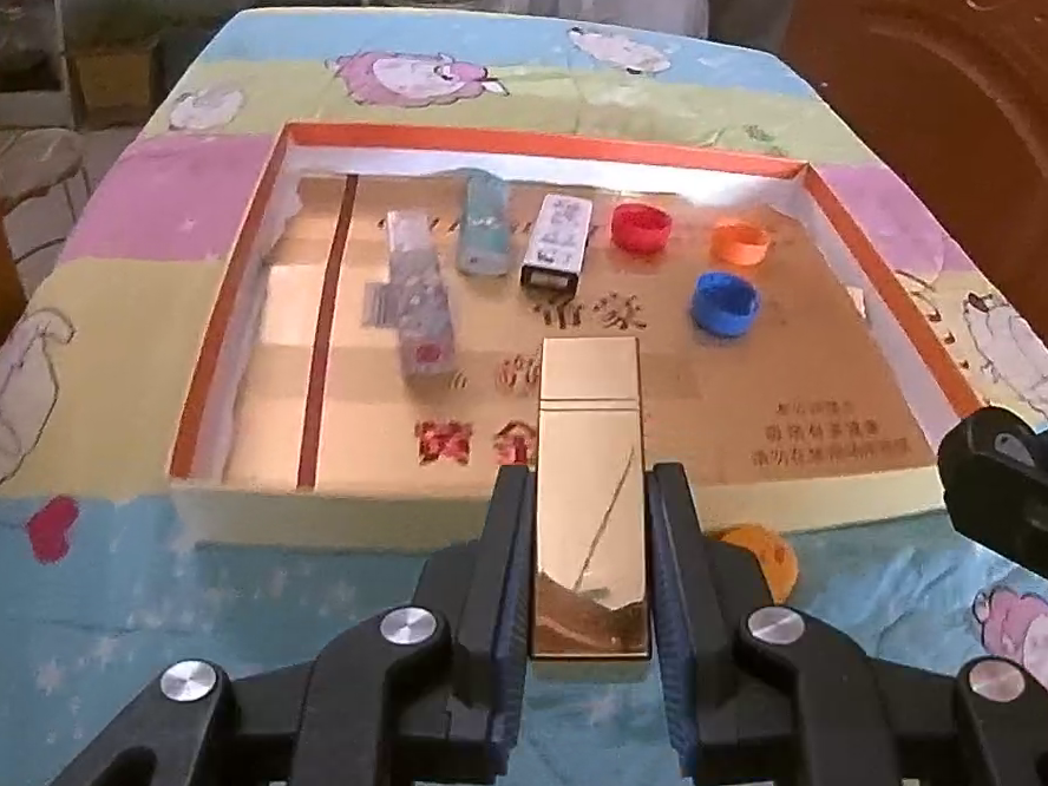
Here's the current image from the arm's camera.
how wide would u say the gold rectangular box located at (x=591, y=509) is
1.7cm
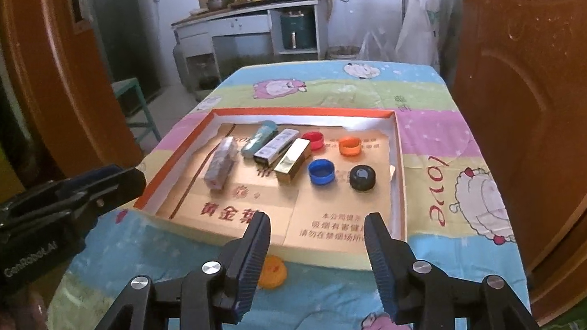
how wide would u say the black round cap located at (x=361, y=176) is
2.9cm
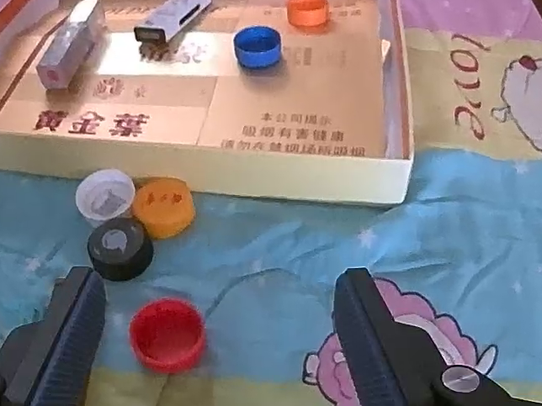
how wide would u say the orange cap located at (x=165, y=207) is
2.8cm
